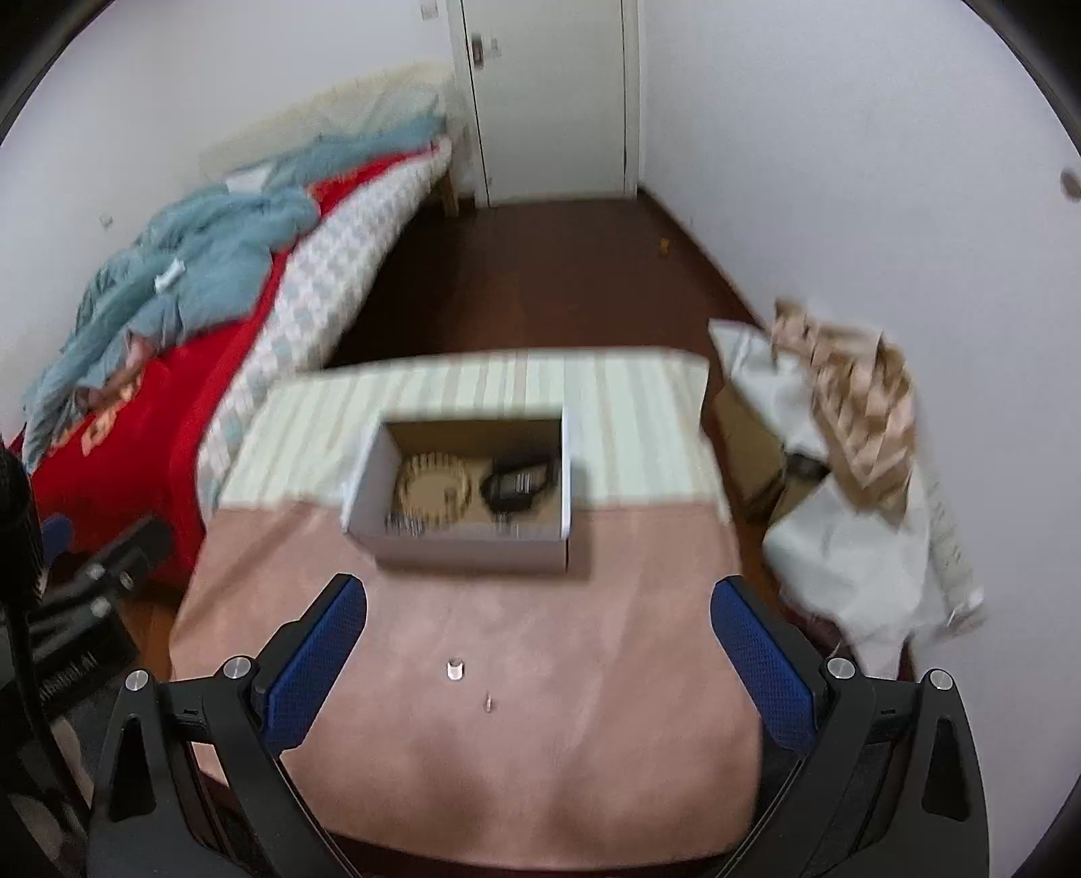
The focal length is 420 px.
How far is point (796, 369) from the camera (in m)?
0.751
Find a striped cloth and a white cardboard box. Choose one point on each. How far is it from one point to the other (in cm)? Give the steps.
Striped cloth: pixel (632, 404), depth ≈ 45.6 cm
White cardboard box: pixel (534, 541), depth ≈ 30.4 cm
Difference in the image plane ≈ 16.3 cm
Depth difference = 45.6 − 30.4 = 15.2 cm
Distance = √(difference in the image plane² + depth difference²) = √(16.3² + 15.2²) = 22.3 cm
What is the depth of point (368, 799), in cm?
22.9
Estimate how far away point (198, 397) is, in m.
0.445
